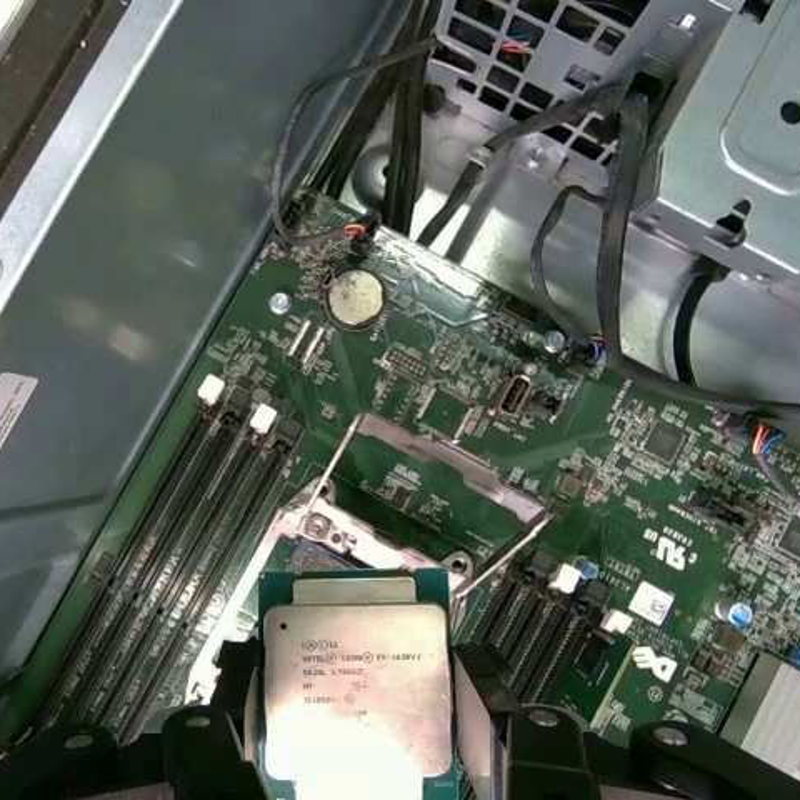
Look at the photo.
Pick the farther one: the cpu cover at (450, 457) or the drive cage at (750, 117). The cpu cover.
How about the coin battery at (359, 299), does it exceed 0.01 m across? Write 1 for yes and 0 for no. 1
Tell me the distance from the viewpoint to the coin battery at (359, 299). ~23.8 cm.
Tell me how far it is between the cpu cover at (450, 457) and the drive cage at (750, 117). ~13.1 cm.
